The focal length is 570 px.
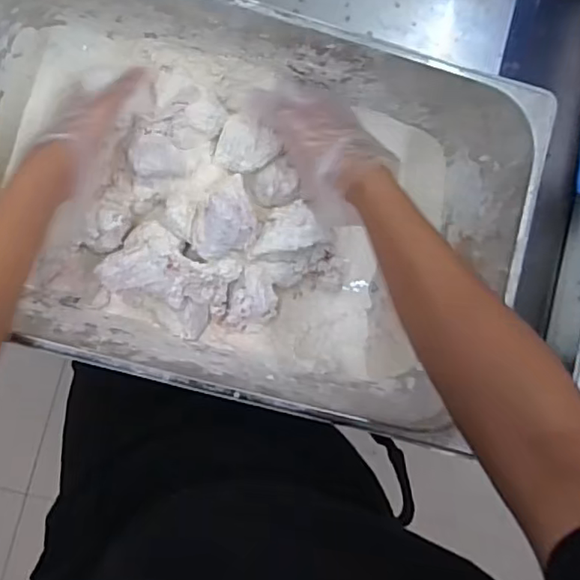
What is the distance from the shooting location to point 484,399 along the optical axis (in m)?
0.425

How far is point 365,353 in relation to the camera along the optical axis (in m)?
0.638

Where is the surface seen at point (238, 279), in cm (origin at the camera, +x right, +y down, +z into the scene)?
(-5.2, -1.2, 57.3)

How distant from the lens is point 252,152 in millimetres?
552

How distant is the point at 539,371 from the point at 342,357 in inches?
9.68

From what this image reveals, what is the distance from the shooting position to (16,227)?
1.316 ft

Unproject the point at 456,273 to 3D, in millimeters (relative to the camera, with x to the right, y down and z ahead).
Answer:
(120, -16, 444)

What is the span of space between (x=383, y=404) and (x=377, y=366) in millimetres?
76

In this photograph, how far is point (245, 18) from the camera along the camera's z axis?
0.457 meters

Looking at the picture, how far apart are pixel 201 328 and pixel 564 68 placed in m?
0.527

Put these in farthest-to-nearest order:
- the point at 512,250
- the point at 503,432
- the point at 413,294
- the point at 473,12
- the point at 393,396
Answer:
the point at 473,12, the point at 393,396, the point at 512,250, the point at 413,294, the point at 503,432

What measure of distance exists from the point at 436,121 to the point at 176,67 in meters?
0.288

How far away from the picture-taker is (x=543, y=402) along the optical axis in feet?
1.329

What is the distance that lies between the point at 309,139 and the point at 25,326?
0.287 m

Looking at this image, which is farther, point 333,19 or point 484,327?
point 333,19

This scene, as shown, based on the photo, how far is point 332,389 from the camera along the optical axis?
55.5cm

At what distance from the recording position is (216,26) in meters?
0.482

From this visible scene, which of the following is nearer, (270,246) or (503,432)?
(503,432)

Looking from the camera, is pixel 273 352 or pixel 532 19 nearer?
pixel 273 352

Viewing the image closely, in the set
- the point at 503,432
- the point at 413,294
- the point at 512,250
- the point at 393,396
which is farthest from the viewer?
the point at 393,396

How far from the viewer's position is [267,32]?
1.569 feet

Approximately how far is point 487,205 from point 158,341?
33.3 centimetres

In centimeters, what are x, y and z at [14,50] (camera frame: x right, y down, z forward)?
(-28.1, -24.2, 52.1)
